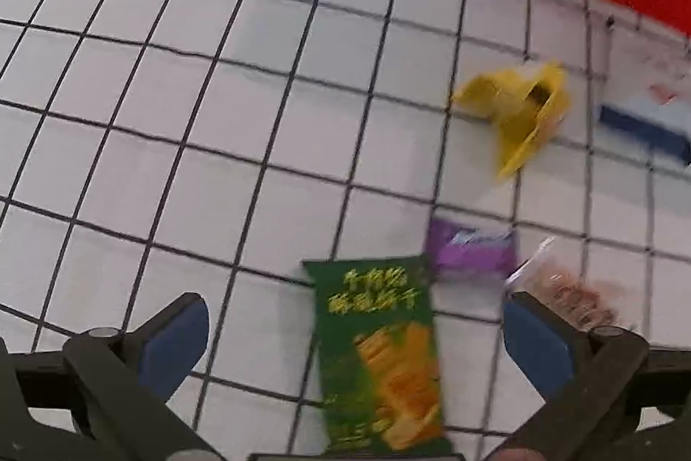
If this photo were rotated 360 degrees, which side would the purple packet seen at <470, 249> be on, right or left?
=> Right.
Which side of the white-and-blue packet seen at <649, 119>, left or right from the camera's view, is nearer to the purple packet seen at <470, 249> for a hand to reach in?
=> Left.
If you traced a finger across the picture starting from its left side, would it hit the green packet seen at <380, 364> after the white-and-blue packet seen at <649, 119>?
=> No.
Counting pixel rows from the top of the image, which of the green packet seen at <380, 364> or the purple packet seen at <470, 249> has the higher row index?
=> The green packet.
